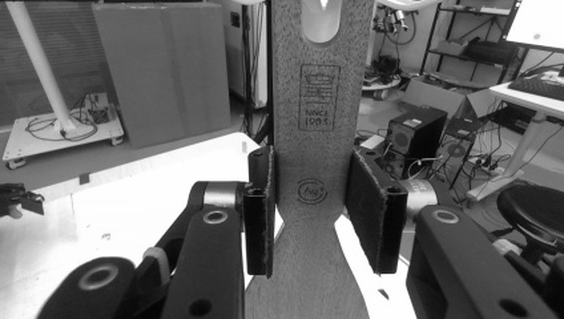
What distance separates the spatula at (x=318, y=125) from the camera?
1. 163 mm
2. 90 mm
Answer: 2
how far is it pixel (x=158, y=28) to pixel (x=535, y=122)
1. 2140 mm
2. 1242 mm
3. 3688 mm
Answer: 1
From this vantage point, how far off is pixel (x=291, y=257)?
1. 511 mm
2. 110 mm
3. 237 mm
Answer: 2
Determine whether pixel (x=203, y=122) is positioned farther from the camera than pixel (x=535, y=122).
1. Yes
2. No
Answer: 1
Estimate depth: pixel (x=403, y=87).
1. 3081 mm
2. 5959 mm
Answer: 1
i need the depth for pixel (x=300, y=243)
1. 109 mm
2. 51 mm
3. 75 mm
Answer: 1
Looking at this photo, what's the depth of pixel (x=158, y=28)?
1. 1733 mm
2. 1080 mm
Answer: 1
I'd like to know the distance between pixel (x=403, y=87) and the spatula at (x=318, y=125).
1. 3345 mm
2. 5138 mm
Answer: 1
